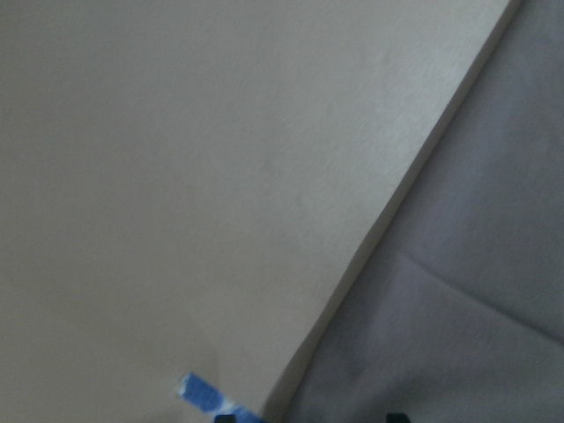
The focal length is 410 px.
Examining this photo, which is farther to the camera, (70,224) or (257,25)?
(257,25)

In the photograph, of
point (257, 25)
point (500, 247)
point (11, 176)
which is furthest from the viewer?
point (500, 247)

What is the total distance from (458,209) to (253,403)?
0.131m

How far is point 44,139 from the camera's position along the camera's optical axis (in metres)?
0.151

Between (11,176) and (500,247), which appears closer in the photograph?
(11,176)

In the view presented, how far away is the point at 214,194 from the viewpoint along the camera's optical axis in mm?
169

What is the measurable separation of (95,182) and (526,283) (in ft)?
0.690

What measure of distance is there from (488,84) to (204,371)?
19.5cm

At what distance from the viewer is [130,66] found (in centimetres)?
16.0

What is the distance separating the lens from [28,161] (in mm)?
149

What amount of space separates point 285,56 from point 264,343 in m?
0.124

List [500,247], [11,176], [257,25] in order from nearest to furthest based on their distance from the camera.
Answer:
[11,176] < [257,25] < [500,247]

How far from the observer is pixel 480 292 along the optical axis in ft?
0.663

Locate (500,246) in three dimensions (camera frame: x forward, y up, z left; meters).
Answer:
(0.208, -0.016, -0.111)

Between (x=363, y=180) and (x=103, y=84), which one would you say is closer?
(x=103, y=84)

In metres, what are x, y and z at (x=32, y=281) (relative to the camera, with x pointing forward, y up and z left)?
(0.148, -0.025, 0.091)

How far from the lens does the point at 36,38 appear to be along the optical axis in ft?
0.495

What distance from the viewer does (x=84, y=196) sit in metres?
0.154

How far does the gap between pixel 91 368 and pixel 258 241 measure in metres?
0.080

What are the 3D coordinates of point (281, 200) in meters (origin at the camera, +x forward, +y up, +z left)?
(0.177, 0.006, 0.000)

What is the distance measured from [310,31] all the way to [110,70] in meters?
0.087

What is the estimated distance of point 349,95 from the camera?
0.188 metres

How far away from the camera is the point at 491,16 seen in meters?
0.213
